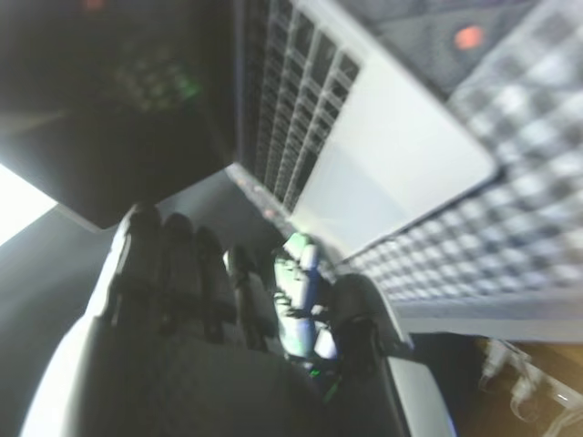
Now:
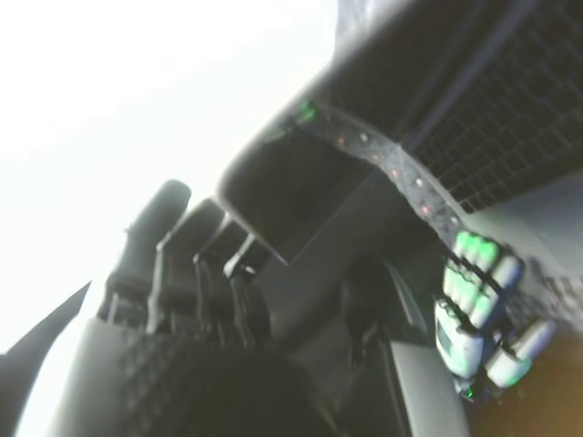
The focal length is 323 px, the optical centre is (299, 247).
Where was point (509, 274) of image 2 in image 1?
[312, 257]
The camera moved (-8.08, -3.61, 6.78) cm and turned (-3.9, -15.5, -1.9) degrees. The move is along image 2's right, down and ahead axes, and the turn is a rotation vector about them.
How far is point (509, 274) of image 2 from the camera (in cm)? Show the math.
Match in image 1: (312, 257)
Lens distortion: too large to triangulate
Depth by eye ≈ 28.3 cm
